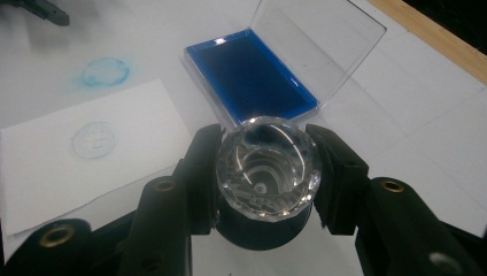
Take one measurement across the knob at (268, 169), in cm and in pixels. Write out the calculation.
Real size ~ 3.7 cm
Edge pixels: (262, 221), (275, 117)
Size in the image = sqrt((275 - 262)**2 + (221 - 117)**2) = 105 px
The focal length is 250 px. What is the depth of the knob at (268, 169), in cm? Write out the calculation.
Depth = focal length * real size / size in the image = 250 * 3.7 / 105 = 8.8 cm
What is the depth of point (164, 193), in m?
0.07
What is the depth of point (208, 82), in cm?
25.3
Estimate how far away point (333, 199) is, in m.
0.08
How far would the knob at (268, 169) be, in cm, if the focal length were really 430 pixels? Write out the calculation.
Depth = focal length * real size / size in the image = 430 * 3.7 / 105 = 15.2 cm
